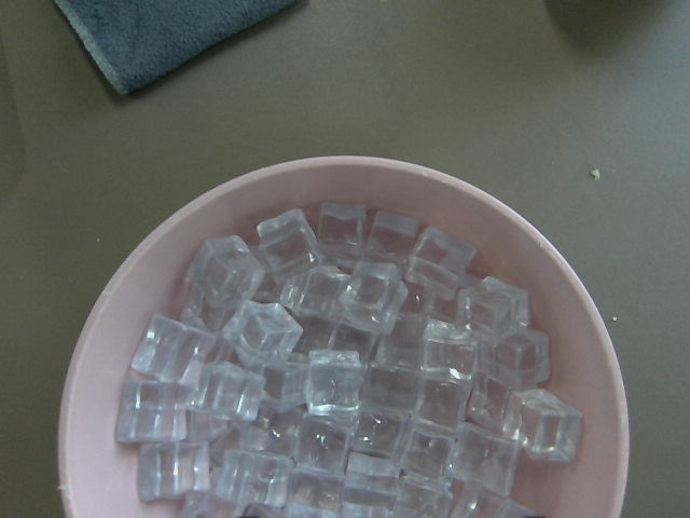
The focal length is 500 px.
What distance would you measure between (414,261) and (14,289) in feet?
0.708

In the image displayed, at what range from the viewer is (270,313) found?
0.217 meters

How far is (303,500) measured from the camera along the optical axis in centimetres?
22.5

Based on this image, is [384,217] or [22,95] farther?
[22,95]

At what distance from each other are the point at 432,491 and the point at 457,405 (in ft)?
0.131

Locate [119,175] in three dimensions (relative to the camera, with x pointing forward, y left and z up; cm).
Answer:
(27.5, 12.5, 4.5)

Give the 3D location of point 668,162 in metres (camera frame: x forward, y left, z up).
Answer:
(0.290, -0.188, 0.055)

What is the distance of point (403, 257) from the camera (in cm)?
22.3

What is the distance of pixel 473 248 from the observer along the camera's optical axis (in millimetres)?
219

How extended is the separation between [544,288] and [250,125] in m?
0.177

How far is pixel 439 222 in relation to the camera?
217mm

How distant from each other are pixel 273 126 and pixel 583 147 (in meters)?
0.179

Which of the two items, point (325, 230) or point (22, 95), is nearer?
point (325, 230)

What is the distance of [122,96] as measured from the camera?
278 millimetres

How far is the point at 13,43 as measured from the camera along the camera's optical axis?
276mm

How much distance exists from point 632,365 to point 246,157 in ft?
0.811

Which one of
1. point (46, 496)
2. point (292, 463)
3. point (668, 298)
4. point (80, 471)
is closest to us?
point (80, 471)

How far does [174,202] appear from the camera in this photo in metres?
0.276

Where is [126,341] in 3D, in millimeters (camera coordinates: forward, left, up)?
(196, 86, -33)

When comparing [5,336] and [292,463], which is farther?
[5,336]

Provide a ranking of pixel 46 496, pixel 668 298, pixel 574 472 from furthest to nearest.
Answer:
pixel 668 298 → pixel 46 496 → pixel 574 472

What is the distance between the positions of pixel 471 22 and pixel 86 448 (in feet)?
0.944

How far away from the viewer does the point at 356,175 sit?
0.198 m
